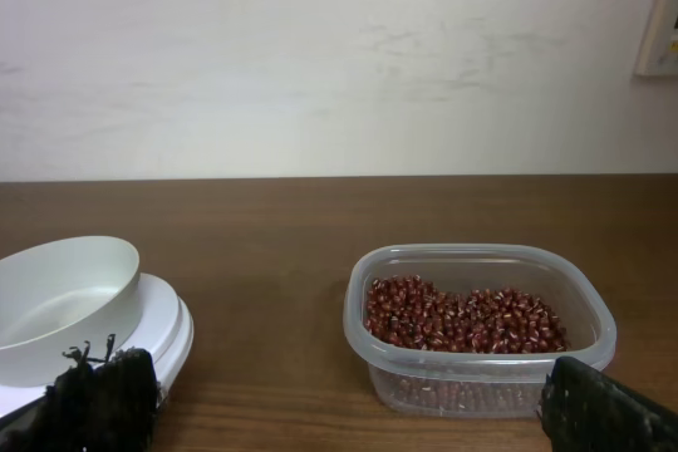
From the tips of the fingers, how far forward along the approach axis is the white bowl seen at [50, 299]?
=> 19.1 centimeters
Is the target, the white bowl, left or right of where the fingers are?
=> Left
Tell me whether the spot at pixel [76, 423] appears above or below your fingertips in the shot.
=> Below
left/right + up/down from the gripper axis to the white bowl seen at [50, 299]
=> 24.1 centimeters to the left / 11.4 centimeters down
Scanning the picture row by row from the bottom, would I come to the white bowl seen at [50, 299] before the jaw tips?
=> No
